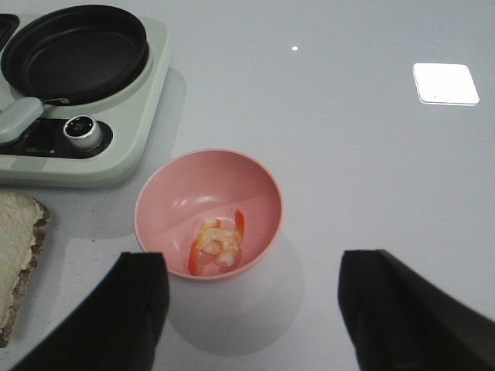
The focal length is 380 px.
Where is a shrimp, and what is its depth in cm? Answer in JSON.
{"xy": [217, 241], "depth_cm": 36.5}
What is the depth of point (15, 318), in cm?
32.3
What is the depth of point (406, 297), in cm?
8.6
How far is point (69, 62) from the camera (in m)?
0.466
